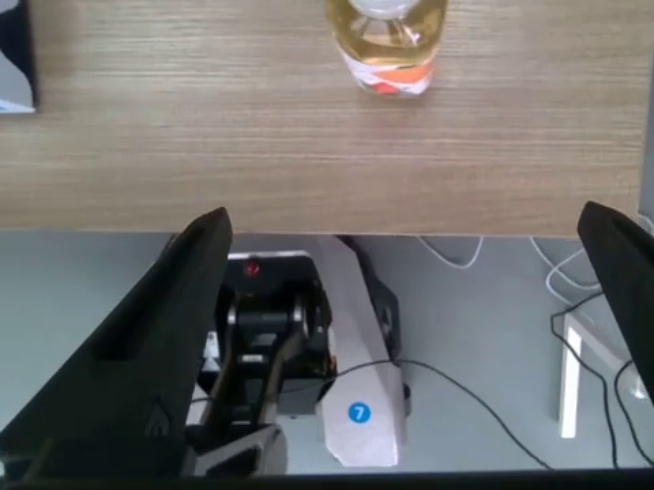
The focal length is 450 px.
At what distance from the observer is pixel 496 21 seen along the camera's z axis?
0.301 meters

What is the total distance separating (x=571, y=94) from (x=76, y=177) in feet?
1.237

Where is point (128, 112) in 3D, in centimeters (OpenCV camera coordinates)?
(-15.0, -10.1, 35.3)

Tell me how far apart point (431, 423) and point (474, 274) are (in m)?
0.400

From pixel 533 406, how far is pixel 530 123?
96.3 centimetres

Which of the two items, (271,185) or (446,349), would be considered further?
(446,349)

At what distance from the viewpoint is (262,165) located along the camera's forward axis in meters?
0.343

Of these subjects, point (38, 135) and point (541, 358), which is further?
point (541, 358)

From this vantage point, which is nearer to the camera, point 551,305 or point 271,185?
point 271,185

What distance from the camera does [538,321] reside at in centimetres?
102.2

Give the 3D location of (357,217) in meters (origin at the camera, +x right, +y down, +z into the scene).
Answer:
(0.024, -0.021, 0.338)

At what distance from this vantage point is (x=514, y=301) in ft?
3.352

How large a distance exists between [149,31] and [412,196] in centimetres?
23.0

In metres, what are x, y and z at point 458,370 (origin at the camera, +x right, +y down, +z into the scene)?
(0.322, 0.308, 1.070)

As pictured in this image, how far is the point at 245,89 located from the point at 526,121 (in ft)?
0.675

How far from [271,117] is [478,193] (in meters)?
0.164

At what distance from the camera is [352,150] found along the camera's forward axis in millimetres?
330

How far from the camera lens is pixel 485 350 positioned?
105.2 cm

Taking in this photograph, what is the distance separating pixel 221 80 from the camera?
338 millimetres

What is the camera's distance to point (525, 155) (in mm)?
311

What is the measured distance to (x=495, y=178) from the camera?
1.044ft
